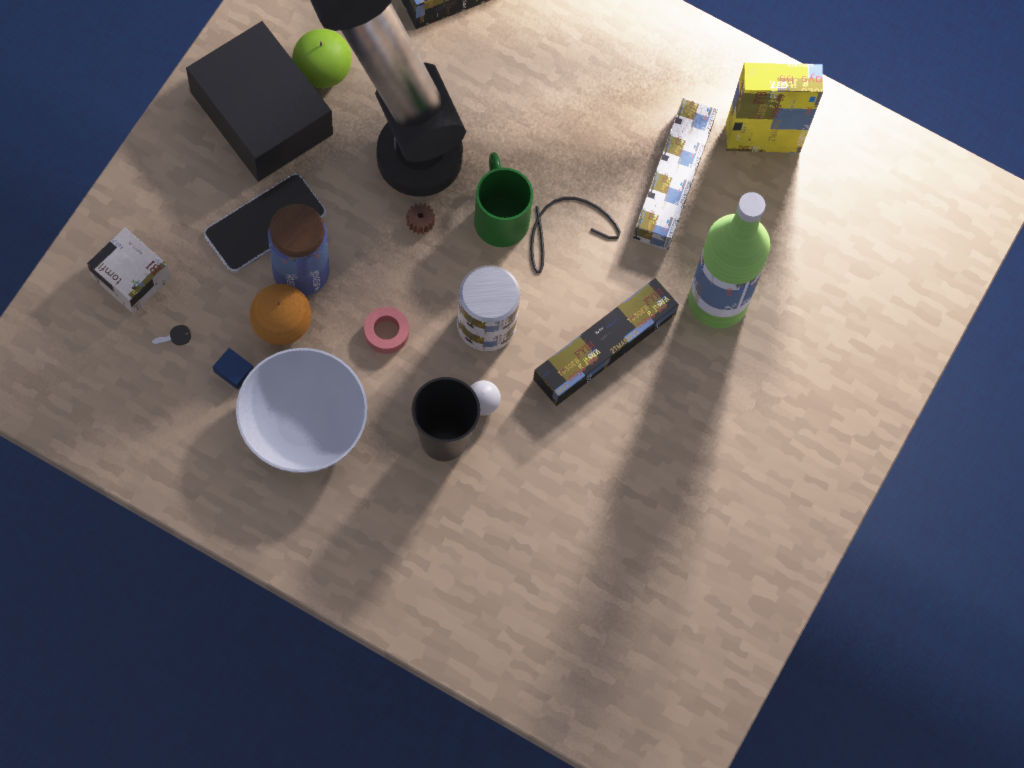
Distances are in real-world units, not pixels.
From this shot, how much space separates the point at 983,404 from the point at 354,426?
1.30 m

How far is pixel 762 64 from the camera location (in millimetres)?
2872

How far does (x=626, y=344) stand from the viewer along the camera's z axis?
9.486 ft

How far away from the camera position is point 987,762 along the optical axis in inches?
139.80

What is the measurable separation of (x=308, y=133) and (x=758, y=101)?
56.5cm

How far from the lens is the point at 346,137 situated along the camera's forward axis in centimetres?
300.6

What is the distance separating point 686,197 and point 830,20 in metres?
1.10

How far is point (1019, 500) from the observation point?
3.69 metres

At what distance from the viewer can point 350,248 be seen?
2.96 metres

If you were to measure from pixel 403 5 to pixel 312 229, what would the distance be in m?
0.42

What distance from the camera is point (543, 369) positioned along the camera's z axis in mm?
2875

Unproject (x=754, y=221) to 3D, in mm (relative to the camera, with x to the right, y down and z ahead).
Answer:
(277, -186, 2682)

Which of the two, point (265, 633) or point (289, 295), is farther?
point (265, 633)

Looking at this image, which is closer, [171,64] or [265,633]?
[265,633]

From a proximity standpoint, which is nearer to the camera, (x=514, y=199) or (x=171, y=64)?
(x=514, y=199)

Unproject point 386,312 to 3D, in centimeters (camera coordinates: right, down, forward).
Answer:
(-15.6, -8.9, 290.9)

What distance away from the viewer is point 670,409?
2.90 m

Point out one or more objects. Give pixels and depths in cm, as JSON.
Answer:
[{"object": "bottle", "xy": [730, 265], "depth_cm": 276.1}, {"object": "box", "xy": [129, 270], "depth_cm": 288.0}]
